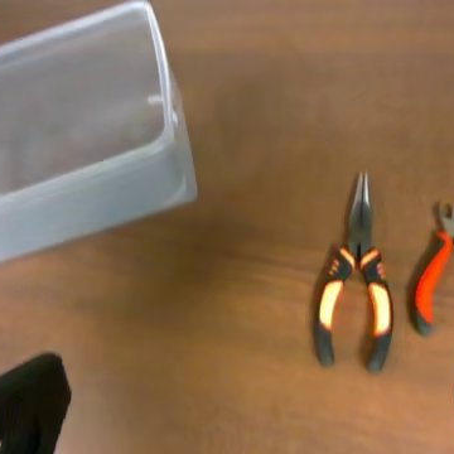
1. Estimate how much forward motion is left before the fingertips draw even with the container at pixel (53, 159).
Close to 0.371 meters.
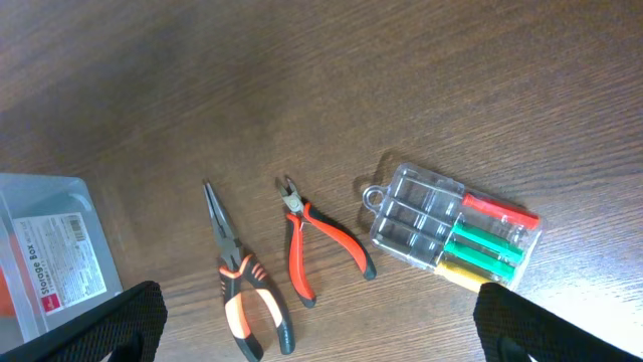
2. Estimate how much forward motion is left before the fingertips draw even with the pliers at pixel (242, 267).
Close to 0.156 meters.
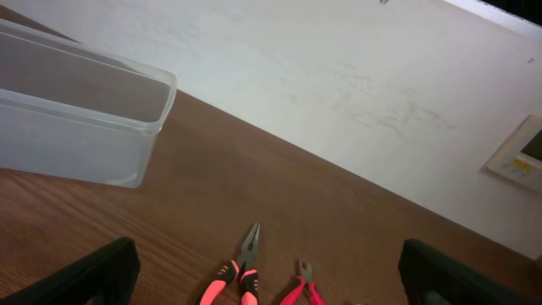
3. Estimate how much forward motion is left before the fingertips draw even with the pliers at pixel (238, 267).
Close to 0.135 meters.
